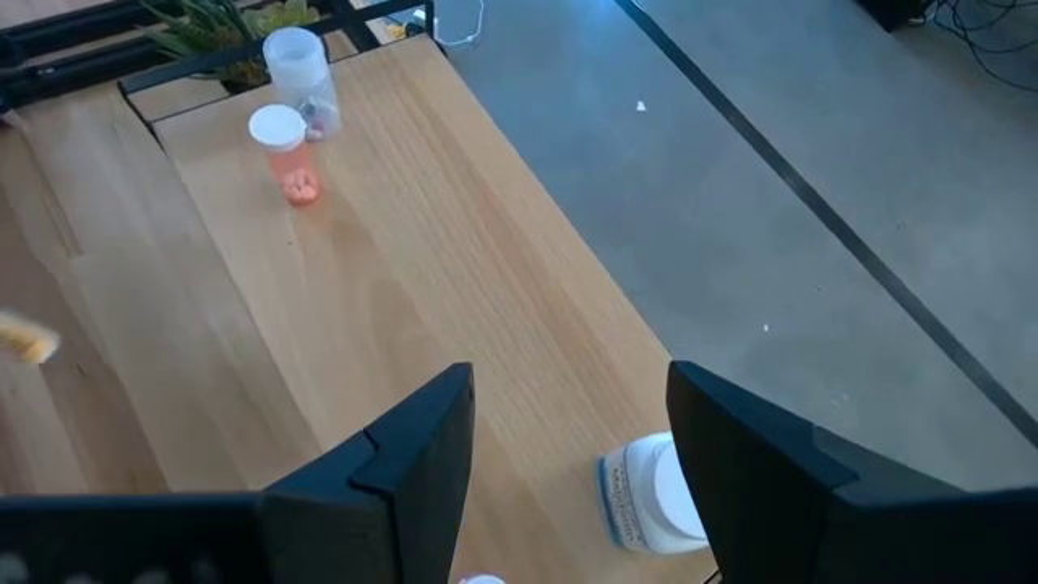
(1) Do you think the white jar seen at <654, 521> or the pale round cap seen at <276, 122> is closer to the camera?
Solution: I'd say the white jar.
